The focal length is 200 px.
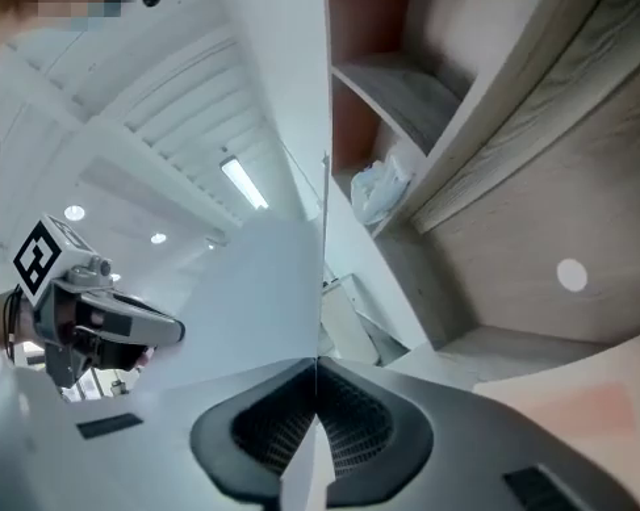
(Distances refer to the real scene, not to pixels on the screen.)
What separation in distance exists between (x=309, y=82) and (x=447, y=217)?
0.695m

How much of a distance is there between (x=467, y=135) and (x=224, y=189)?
293.5 centimetres

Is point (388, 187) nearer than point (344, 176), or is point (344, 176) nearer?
point (388, 187)

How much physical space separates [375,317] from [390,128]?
1940 millimetres

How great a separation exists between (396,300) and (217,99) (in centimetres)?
217.8

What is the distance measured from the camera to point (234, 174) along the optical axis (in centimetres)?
195.0

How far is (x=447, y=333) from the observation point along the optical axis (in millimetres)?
437

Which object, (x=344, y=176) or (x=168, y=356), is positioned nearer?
(x=168, y=356)

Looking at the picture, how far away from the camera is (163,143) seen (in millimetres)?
1465

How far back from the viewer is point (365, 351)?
1501 mm

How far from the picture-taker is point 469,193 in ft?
0.919

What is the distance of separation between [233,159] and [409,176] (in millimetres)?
2010

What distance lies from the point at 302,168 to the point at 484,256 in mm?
1530

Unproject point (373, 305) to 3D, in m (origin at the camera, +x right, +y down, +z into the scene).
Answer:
(0.503, 0.464, 1.782)

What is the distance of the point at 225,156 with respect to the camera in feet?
6.789

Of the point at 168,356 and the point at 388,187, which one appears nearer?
the point at 168,356

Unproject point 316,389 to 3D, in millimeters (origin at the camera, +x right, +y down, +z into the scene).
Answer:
(-2, 76, 99)

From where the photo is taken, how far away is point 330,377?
9.0 cm

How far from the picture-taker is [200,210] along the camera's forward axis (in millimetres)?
2396

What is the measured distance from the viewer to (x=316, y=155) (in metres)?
1.096

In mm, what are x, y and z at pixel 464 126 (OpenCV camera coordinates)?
(126, -113, 134)

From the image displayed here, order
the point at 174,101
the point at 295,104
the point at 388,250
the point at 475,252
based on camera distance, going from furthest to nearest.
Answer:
the point at 174,101
the point at 295,104
the point at 388,250
the point at 475,252

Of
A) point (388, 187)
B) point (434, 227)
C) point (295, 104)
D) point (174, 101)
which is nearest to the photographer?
point (388, 187)
